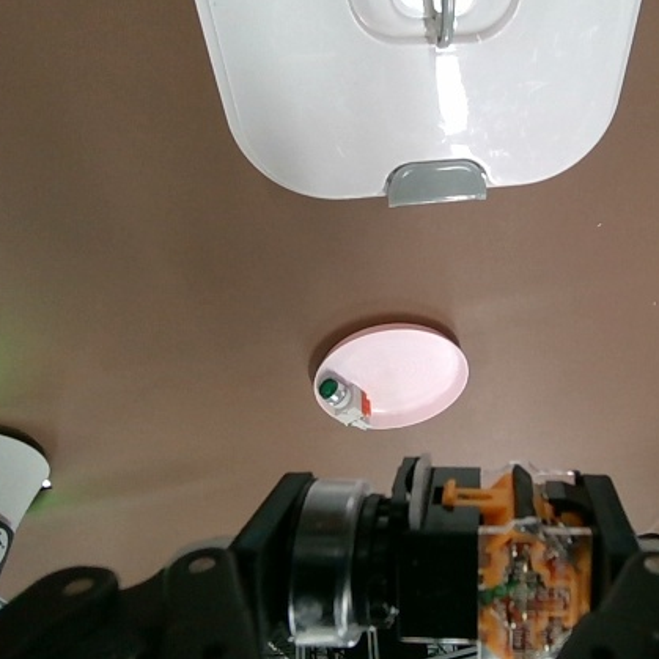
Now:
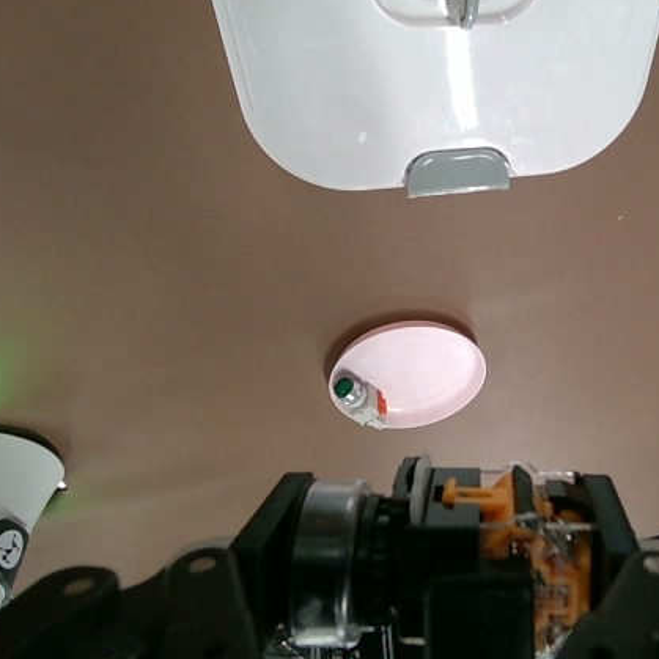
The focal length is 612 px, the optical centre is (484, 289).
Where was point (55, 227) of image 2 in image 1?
[43, 229]
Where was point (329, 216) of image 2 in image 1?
[314, 221]
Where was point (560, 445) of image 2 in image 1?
[543, 447]
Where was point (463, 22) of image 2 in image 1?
[440, 41]
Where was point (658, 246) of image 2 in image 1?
[636, 252]
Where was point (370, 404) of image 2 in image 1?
[354, 405]
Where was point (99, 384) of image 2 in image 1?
[86, 384]
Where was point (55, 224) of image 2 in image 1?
[43, 226]
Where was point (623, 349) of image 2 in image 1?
[603, 353]
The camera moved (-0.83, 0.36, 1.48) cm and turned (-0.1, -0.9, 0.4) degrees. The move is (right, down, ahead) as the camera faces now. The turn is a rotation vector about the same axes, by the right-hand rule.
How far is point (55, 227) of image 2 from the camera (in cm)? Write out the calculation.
In image 1: (43, 229)
Lens distortion: small
Without the rotation = (43, 229) rotated by (0.1, 0.9, -0.4) degrees = (57, 232)
Disparity in y = 232 - 227 = 5 px, too small to triangulate
Depth by eye ≈ 50.2 cm
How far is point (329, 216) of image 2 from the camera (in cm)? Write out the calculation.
In image 1: (314, 221)
Lens distortion: small
Without the rotation = (314, 221) rotated by (0.1, 0.9, -0.4) degrees = (324, 221)
Disparity in x = 324 - 329 = -5 px, too small to triangulate
Depth by eye ≈ 55.4 cm
